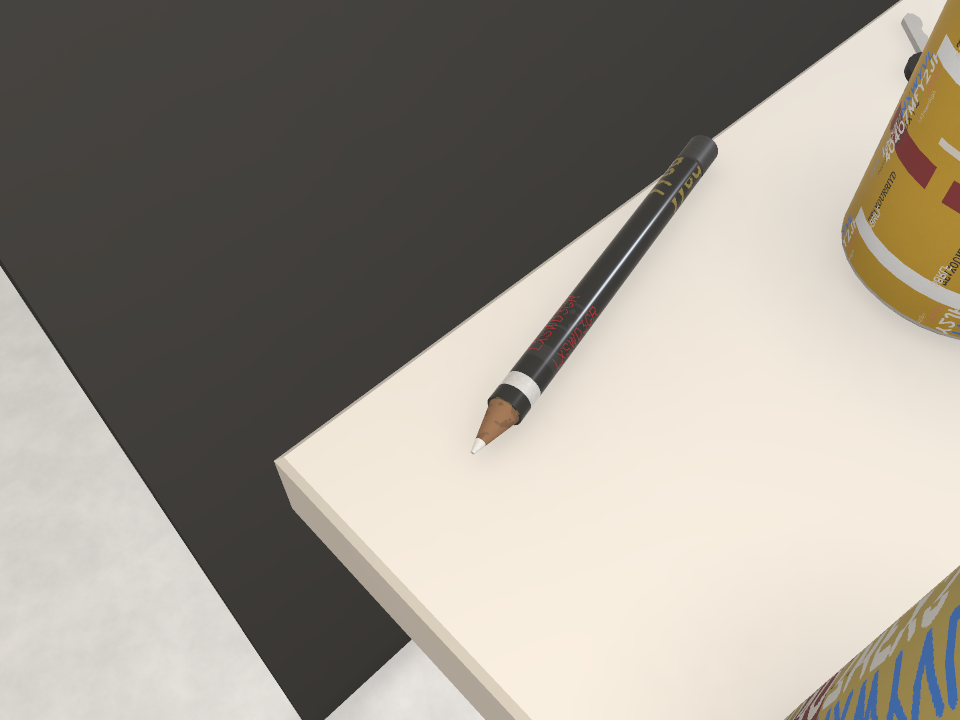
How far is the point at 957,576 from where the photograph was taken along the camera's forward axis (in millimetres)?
100

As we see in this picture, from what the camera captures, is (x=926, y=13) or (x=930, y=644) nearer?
(x=930, y=644)

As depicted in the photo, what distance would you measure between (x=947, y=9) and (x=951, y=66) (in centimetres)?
1.5

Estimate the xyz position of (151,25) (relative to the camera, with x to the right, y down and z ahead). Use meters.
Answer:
(-0.136, -0.139, 0.347)

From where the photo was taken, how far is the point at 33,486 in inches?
48.62

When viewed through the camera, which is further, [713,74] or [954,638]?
[713,74]

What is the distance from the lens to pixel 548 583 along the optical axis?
185mm

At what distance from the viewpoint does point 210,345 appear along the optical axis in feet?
1.60

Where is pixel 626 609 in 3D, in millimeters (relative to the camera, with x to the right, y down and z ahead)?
(32, 54, 181)

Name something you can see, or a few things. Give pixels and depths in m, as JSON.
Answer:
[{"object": "pen", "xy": [593, 293], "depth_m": 0.223}]

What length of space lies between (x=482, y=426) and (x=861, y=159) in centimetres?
16.2

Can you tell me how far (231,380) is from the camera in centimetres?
52.0

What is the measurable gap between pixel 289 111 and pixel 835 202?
27.7 cm

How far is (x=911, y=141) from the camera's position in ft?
0.67

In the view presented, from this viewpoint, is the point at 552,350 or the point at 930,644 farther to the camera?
the point at 552,350

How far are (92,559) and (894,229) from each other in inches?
46.94

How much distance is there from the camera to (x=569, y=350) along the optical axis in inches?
8.48

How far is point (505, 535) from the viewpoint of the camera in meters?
0.19
